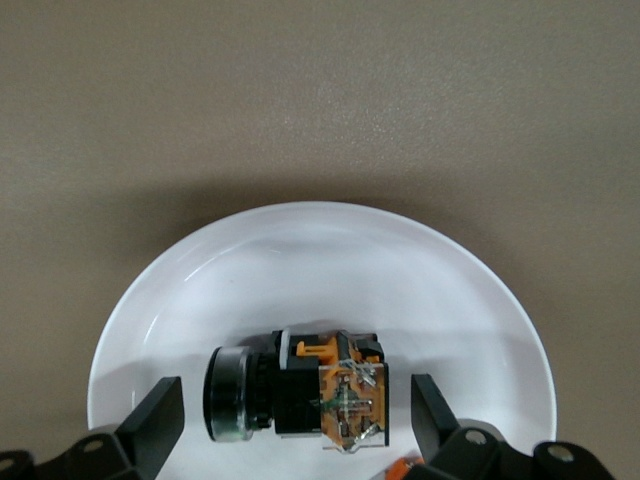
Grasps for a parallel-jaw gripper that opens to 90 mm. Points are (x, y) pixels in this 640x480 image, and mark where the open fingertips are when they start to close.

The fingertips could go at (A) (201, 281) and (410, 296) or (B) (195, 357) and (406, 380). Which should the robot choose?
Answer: B

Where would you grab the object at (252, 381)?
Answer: [[297, 439], [304, 311]]

